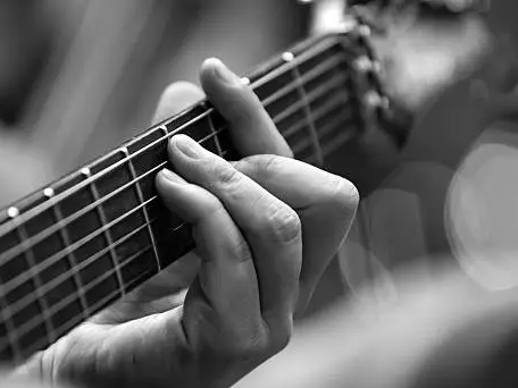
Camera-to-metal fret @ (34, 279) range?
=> Approximately 52.1 centimeters.
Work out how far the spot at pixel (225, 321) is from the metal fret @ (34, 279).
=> Approximately 9.6 centimeters.
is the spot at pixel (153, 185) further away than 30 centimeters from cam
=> Yes.
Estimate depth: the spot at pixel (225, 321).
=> Approximately 58.2 centimeters.
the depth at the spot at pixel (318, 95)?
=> Approximately 64.8 centimeters.
